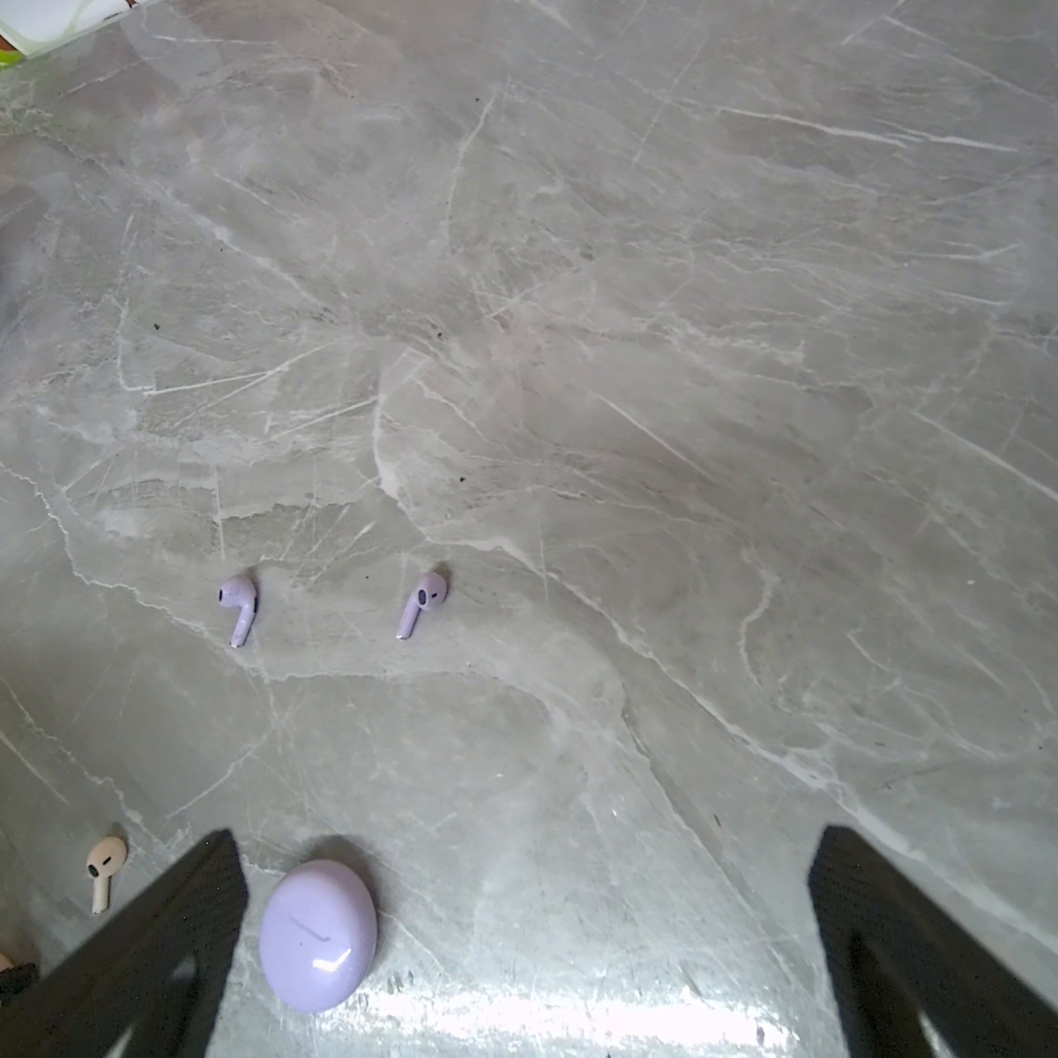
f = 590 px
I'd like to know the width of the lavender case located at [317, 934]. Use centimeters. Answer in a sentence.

The lavender case located at [317, 934] has a width of 5.0 centimetres.

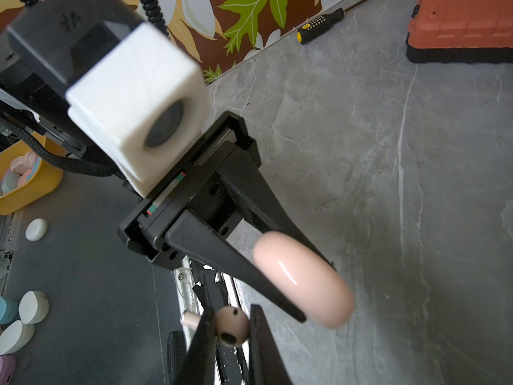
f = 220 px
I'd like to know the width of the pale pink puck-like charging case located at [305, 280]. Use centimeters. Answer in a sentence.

The pale pink puck-like charging case located at [305, 280] has a width of 2.3 centimetres.

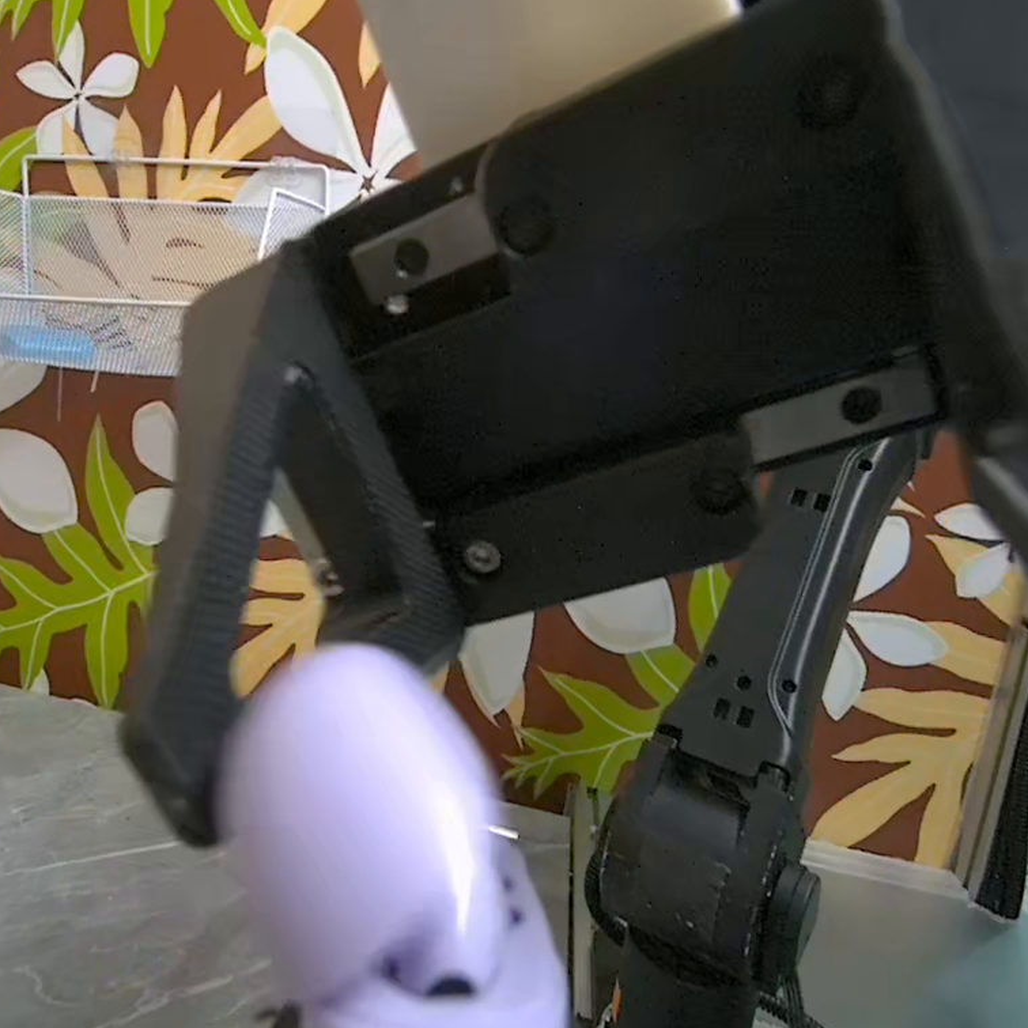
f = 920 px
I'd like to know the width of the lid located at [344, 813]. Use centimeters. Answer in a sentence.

The lid located at [344, 813] has a width of 2.2 centimetres.

